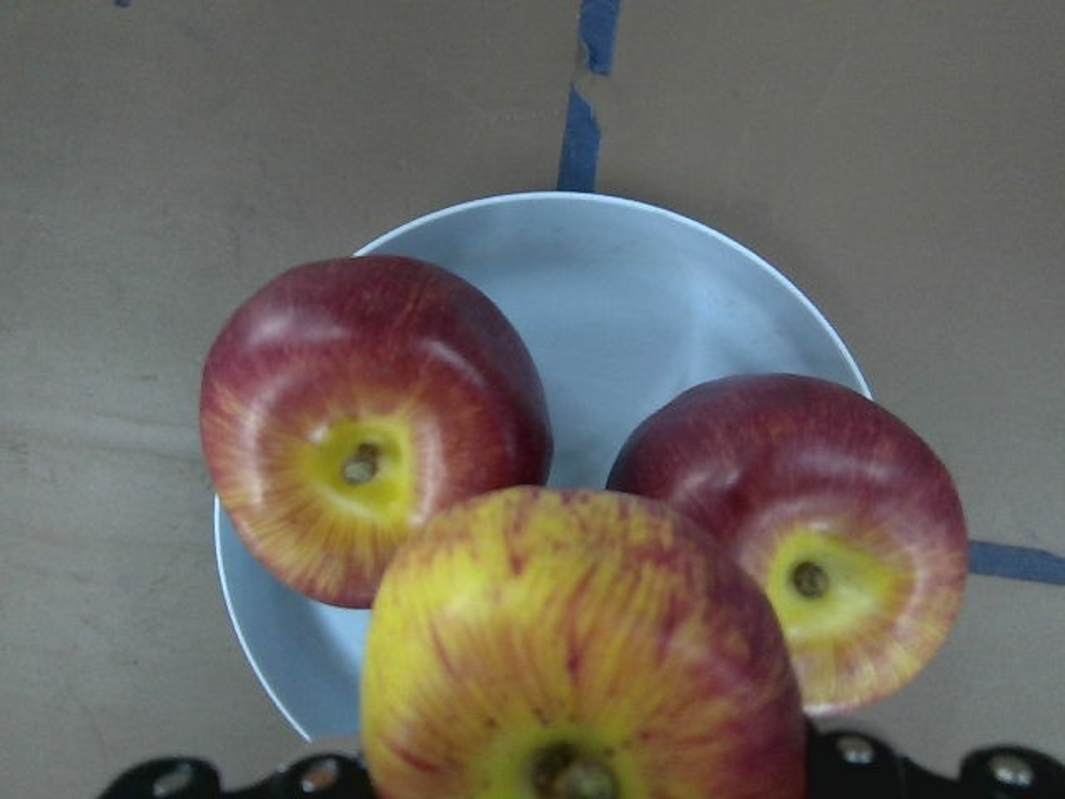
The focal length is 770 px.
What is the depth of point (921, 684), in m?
0.231
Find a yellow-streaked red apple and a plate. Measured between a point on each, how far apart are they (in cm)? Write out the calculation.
Yellow-streaked red apple: pixel (822, 491), depth ≈ 15.2 cm
Plate: pixel (634, 303), depth ≈ 20.7 cm
Offset across the image ≈ 5.3 cm
Depth offset = 20.7 - 15.2 = 5.5 cm
Distance = √(offset across the image² + depth offset²) = √(5.3² + 5.5²) = 7.6 cm
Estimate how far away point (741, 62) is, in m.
0.201
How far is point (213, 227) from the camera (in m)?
0.212
